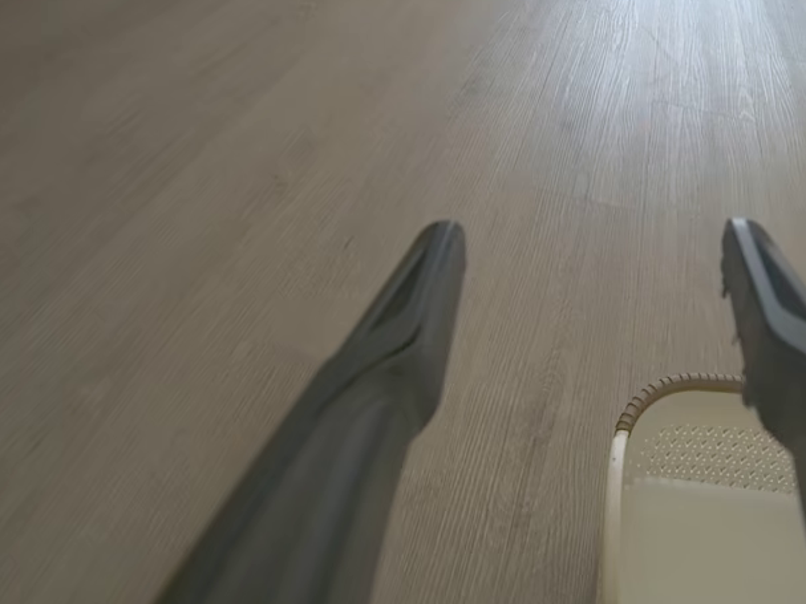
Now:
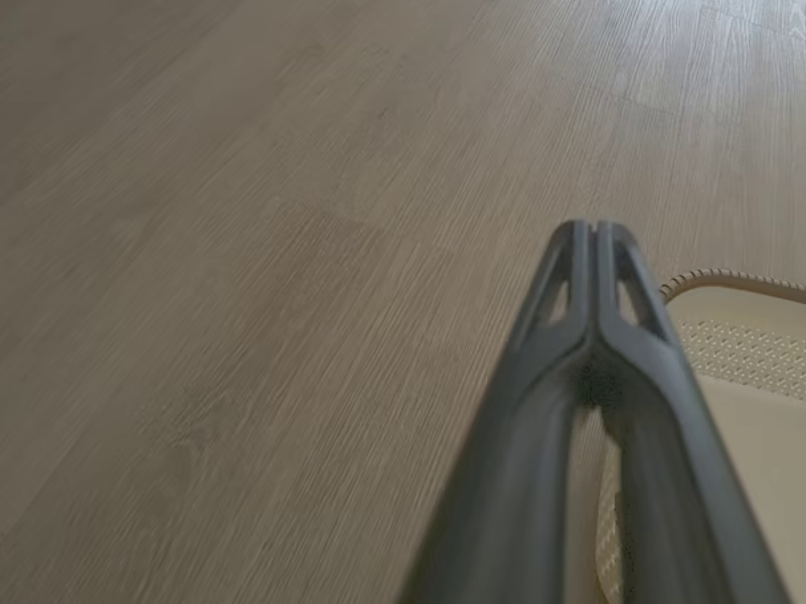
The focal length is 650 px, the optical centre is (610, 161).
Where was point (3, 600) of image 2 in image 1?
out of view
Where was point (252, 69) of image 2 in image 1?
[214, 213]
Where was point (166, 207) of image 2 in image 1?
[131, 367]
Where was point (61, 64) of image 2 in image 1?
[21, 228]
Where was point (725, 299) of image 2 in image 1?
[697, 403]
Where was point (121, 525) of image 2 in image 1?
out of view
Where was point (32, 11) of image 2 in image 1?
out of view
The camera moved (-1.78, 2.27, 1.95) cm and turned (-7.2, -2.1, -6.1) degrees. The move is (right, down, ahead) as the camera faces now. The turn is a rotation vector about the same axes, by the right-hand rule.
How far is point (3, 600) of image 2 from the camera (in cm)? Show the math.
In image 1: out of view, so can't triangulate
Depth by eye ≈ 37.3 cm
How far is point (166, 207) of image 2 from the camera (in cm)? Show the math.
In image 1: (131, 367)
Lens distortion: too large to triangulate
Depth by eye ≈ 57.9 cm
